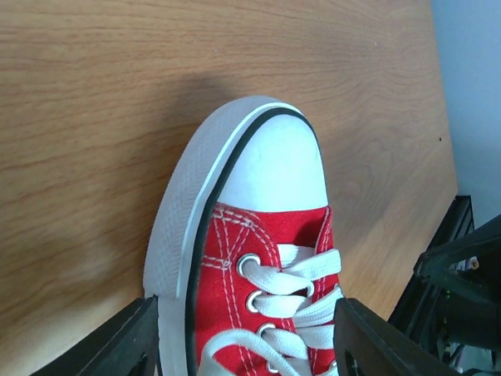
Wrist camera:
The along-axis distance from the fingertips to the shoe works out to 28 mm.
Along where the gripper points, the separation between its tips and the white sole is 45 mm.
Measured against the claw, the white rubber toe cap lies right.
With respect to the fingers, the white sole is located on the left.
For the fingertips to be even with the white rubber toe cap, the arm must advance 47 mm.
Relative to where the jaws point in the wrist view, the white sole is 37 mm up.
